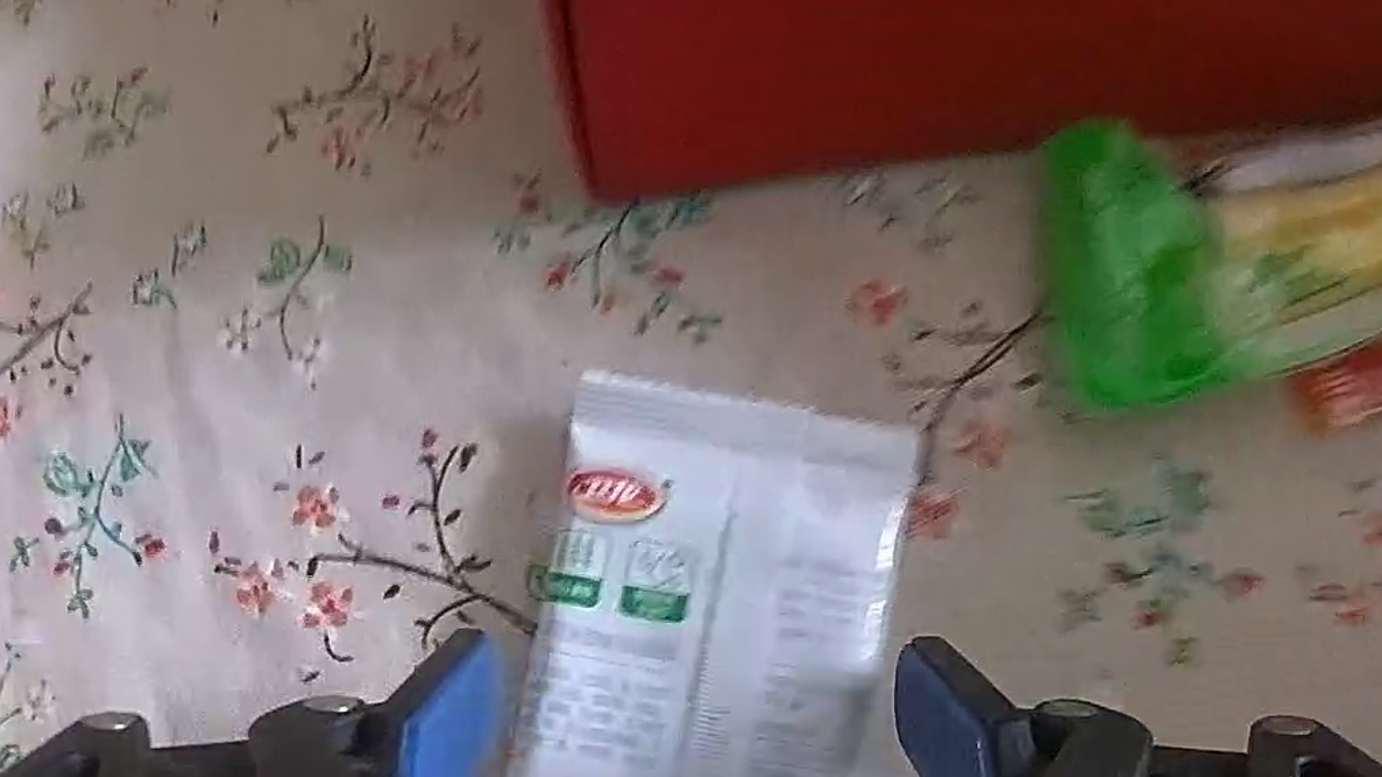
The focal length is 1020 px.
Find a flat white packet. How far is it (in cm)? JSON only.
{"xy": [716, 674], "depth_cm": 16.4}
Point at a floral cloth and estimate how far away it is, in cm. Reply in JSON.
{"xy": [171, 319], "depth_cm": 20.3}
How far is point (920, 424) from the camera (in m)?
0.187
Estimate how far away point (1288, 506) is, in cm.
17.7
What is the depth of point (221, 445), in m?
0.191
